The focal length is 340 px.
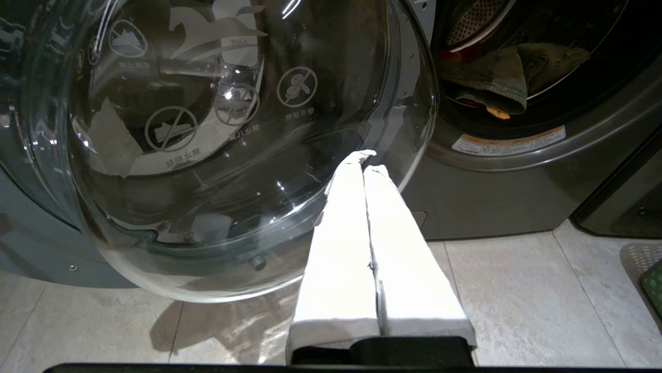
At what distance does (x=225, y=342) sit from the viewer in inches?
30.61

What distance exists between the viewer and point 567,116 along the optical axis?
0.689 m

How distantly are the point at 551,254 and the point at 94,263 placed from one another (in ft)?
3.457

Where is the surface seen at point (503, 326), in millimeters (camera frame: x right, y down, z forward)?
(430, 325, 795)

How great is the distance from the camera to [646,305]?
83.6 cm

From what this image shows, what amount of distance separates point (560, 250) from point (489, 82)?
0.566m

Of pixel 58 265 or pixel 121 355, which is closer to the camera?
pixel 58 265

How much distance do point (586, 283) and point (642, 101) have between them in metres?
0.489

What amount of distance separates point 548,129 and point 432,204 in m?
0.290

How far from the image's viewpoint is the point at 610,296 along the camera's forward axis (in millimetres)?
851

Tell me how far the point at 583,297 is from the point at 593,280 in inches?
2.88

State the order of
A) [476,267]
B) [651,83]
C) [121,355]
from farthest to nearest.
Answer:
[476,267] → [121,355] → [651,83]

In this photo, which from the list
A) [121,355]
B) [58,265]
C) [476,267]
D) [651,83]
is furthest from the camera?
[476,267]

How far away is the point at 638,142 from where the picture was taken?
70.3 cm

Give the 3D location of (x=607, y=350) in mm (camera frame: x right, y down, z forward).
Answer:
(658, 372, 763)

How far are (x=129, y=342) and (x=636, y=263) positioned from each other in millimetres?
1336

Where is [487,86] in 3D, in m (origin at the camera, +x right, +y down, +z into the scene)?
(0.342, -0.216, 0.700)

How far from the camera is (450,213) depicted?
84.0 cm

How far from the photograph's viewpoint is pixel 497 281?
2.866 feet

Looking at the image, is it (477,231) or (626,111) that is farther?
(477,231)

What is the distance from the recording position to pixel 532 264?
906 millimetres

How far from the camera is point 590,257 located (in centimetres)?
92.6
